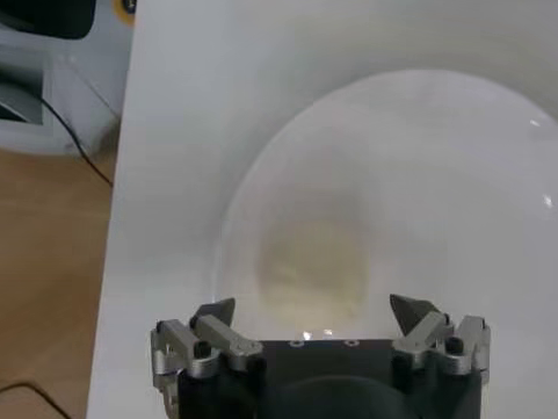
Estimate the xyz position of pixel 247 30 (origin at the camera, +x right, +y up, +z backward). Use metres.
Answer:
(-0.022, 0.130, -0.282)

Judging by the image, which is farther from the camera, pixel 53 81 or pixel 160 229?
pixel 53 81

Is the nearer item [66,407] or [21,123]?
[21,123]

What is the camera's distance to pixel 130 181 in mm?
278

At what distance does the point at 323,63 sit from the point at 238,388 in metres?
0.232

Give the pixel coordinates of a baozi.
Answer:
[312, 269]

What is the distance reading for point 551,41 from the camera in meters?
0.301

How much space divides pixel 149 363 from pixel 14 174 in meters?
0.946

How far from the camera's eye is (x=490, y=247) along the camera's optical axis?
0.976 ft

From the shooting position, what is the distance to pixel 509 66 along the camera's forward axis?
298mm

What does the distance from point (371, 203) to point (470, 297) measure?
112mm

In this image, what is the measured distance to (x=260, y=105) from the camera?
0.284 meters

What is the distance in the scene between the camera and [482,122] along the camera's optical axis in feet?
0.924

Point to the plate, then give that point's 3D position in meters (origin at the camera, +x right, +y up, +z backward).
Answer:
(480,171), at (0.158, 0.030, -0.293)

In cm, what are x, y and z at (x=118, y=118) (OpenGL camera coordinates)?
(-33.1, 18.7, -81.6)

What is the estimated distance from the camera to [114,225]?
278 mm

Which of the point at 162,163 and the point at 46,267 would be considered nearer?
the point at 162,163

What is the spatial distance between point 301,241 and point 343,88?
0.116 meters

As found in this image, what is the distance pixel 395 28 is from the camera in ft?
0.953
